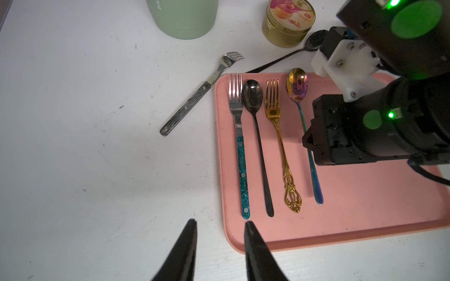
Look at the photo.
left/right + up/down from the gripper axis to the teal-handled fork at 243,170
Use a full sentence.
To line the gripper up with the teal-handled fork at 243,170 in its own frame, it should move 3.3 centimeters to the right and 6.5 centimeters down.
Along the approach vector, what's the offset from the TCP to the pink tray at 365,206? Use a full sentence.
The approach-axis offset between the TCP and the pink tray at 365,206 is 11.5 centimeters.
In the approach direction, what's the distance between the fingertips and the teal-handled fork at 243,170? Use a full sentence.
The fingertips would come level with the teal-handled fork at 243,170 after a forward move of 13.3 centimeters.
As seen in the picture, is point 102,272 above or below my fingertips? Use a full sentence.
In the picture, point 102,272 is below the fingertips.
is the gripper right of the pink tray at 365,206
no
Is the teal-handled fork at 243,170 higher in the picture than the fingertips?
Yes.
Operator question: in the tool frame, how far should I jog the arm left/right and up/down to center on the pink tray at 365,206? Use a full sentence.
To line the gripper up with the pink tray at 365,206 in its own frame, it should move 22.8 centimeters to the right and 11.8 centimeters down.
